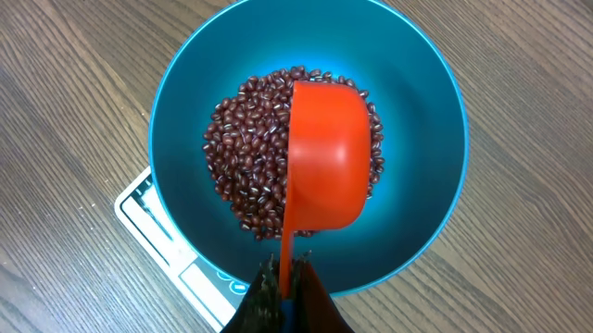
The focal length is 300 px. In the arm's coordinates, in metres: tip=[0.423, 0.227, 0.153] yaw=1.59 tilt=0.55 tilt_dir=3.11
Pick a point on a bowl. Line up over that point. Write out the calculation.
Bowl: at (350, 37)
Going straight down, the gripper lands at: (289, 235)
Error right in the picture ≈ 0.035 m
Error up in the picture ≈ 0.124 m
Picture right, in the arm's axes = (cos(yaw), sin(yaw)) = (cos(1.59), sin(1.59)) = (-0.019, 1.000)
Picture up, in the arm's axes = (-sin(yaw), cos(yaw)) = (-1.000, -0.019)
Move = error right · picture right + error up · picture up = 0.035 · (-0.019, 1.000) + 0.124 · (-1.000, -0.019) = (-0.125, 0.033) m
Target = tip + move = (0.423, 0.227) + (-0.125, 0.033) = (0.298, 0.260) m
Distance to move = √((-0.125)² + 0.033²) = 0.129 m
Lined up before the move (within 0.02 m)? 0.129 ≥ 0.02, so no
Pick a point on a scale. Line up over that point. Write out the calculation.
Scale: at (213, 291)
Going straight down, the gripper lands at: (289, 235)
Error right in the picture ≈ -0.057 m
Error up in the picture ≈ -0.046 m
Picture right, in the arm's axes = (cos(yaw), sin(yaw)) = (cos(1.59), sin(1.59)) = (-0.019, 1.000)
Picture up, in the arm's axes = (-sin(yaw), cos(yaw)) = (-1.000, -0.019)
Move = error right · picture right + error up · picture up = -0.057 · (-0.019, 1.000) + (-0.046) · (-1.000, -0.019) = (0.047, -0.056) m
Target = tip + move = (0.423, 0.227) + (0.047, -0.056) = (0.470, 0.171) m
Distance to move = √(0.047² + (-0.056)²) = 0.073 m
Lined up before the move (within 0.02 m)? 0.073 ≥ 0.02, so no
